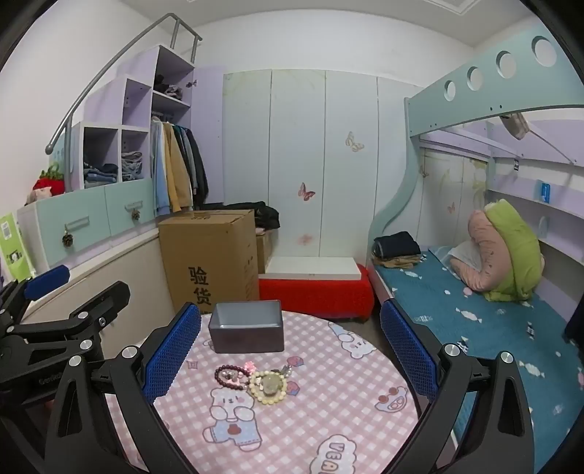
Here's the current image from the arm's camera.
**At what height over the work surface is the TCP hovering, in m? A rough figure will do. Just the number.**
0.26

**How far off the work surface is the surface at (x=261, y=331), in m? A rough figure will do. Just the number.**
0.06

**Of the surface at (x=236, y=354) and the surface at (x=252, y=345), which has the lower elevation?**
surface at (x=236, y=354)

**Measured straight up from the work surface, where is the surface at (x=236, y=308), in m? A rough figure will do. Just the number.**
0.06

